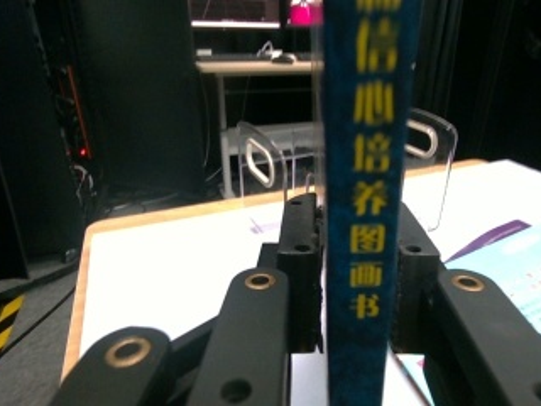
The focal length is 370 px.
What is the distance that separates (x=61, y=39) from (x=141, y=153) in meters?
0.592

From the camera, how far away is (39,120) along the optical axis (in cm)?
136.8

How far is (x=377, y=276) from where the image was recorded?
61mm

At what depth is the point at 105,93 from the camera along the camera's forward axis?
1.849 meters

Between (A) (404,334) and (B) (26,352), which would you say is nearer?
(A) (404,334)

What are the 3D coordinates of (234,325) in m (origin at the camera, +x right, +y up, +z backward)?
(-0.006, -0.020, -0.061)

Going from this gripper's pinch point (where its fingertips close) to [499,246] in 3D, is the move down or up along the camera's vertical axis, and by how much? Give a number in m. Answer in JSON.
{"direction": "down", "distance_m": 0.039}

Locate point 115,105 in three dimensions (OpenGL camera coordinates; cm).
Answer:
(-74.3, 47.1, -185.3)

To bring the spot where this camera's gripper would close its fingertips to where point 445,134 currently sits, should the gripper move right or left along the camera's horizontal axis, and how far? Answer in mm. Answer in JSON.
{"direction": "right", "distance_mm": 208}

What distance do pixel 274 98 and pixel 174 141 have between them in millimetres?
640

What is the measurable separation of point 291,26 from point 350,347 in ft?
6.743

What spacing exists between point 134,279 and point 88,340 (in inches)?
3.42

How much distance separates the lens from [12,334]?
4.155 feet

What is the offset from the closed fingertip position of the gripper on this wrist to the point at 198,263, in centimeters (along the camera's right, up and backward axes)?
(-10.5, -6.4, -33.6)

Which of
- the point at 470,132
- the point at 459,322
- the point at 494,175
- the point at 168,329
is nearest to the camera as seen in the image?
the point at 459,322

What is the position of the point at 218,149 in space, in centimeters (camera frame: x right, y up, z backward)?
(-28.3, 29.9, -209.5)

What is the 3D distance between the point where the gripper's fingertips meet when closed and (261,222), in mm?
380

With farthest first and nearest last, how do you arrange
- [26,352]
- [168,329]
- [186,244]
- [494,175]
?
[26,352] → [494,175] → [186,244] → [168,329]

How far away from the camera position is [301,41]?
199.6 centimetres

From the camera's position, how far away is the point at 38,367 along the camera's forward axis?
45.56 inches

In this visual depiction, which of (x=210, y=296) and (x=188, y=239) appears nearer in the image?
(x=210, y=296)

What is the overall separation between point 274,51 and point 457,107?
960mm

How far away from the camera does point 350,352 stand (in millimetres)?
68

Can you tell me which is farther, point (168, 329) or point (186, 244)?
point (186, 244)

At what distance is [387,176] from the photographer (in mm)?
53

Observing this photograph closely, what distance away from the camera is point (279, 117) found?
2.168 m

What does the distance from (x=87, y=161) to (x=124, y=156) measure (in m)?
0.180
